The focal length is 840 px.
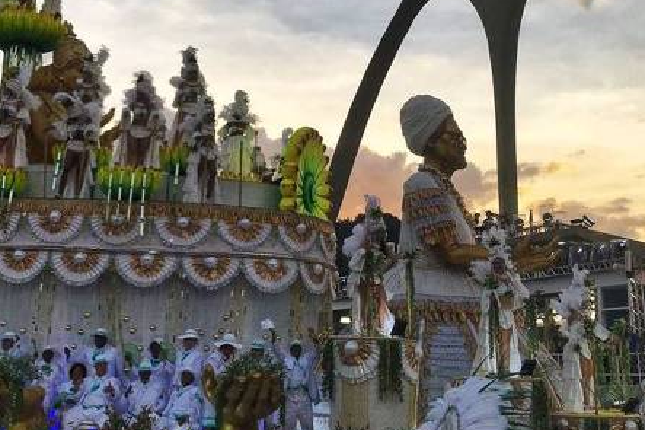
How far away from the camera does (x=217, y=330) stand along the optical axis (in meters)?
16.8

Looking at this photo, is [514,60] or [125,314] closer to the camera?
[125,314]

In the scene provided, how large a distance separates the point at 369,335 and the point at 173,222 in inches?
268

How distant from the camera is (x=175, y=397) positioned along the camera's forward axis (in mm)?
13340

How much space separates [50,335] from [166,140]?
4528 mm

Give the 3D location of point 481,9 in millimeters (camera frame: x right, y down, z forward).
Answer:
(5604, -7246, 29307)

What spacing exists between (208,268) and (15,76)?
24.4ft

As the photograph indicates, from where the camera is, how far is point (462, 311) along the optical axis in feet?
35.1

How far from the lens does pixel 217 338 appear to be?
16.1 meters

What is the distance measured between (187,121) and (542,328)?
8080 millimetres

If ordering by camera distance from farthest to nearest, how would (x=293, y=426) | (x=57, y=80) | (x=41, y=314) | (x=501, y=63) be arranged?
(x=501, y=63) > (x=57, y=80) > (x=41, y=314) > (x=293, y=426)

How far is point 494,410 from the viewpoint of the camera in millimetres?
4864

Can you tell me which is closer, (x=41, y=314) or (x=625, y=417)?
(x=625, y=417)

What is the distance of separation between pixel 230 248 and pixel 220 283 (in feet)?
2.31

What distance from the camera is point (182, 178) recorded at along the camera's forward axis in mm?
17166

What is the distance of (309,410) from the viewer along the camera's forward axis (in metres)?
12.6

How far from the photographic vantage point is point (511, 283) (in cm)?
995

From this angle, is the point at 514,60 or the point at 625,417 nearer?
the point at 625,417

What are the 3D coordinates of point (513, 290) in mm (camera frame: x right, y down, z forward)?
(2265, 897, 10008)

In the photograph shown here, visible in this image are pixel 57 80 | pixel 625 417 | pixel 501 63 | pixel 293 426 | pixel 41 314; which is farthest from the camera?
pixel 501 63

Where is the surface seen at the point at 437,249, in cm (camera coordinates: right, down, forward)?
(144, 44, 1057)

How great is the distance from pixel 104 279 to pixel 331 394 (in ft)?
23.8

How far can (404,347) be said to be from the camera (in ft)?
34.2
